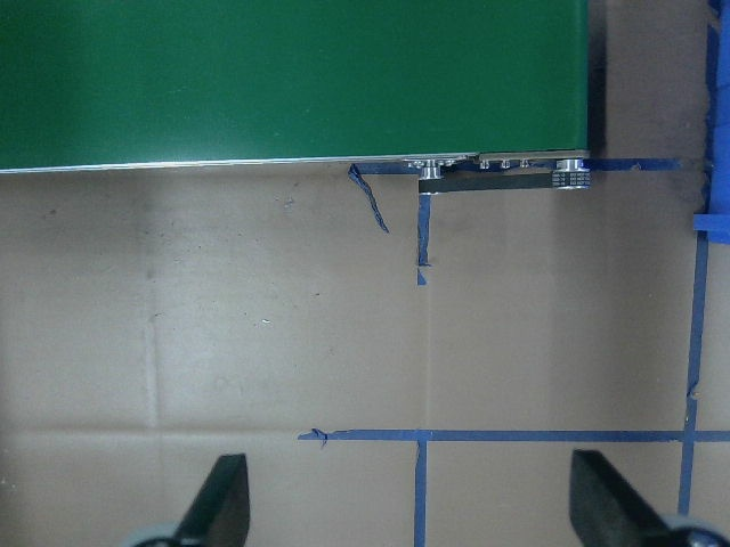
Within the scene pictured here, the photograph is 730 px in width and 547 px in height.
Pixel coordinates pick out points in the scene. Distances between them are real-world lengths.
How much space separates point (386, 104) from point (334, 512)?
0.365m

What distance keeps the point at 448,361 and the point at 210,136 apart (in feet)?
0.898

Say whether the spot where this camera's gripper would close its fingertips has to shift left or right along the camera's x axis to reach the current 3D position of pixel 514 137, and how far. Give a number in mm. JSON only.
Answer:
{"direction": "right", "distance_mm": 94}

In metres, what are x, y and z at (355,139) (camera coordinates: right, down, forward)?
(-0.009, -0.098, 0.387)

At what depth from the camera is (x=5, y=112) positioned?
0.396 metres

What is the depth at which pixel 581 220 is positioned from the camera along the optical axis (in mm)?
455

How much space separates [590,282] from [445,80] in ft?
0.709

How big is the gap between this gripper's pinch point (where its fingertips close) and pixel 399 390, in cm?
32.2

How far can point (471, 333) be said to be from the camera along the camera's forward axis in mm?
470

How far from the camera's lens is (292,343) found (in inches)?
18.81

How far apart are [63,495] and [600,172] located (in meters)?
0.574

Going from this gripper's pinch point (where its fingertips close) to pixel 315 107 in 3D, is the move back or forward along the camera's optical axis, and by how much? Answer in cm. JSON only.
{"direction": "forward", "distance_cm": 22.6}

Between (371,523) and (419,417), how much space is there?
4.42 inches

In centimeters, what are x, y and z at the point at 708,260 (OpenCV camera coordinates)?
(29.4, -1.1, 45.5)

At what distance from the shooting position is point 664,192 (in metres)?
0.450

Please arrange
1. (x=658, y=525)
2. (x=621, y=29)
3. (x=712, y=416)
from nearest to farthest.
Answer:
(x=658, y=525), (x=621, y=29), (x=712, y=416)

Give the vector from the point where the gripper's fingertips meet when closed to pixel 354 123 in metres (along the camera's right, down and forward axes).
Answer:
(-0.021, -0.167, 0.226)

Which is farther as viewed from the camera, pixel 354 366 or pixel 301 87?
pixel 354 366

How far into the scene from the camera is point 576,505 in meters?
0.141

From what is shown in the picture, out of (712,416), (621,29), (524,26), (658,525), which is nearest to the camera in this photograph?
(658,525)

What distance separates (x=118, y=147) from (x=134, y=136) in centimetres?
1.5

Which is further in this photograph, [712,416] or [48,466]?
[48,466]

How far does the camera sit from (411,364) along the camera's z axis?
18.72 inches

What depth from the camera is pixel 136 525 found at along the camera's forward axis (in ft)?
1.653

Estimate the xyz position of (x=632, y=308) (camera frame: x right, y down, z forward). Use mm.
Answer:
(231, 30, 462)

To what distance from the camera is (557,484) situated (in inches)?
19.00

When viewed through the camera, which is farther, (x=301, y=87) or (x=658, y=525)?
(x=301, y=87)
